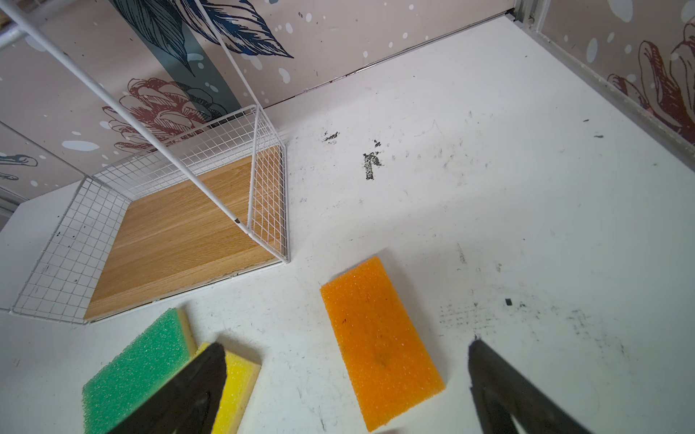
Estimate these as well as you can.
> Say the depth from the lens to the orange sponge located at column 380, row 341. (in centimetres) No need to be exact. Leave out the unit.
21
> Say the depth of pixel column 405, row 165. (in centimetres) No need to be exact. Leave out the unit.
32
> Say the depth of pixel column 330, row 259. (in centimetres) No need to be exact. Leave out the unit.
28
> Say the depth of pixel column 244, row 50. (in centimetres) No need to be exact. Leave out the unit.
45
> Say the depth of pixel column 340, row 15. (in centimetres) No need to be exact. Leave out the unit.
43
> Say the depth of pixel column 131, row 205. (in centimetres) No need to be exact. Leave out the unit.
42
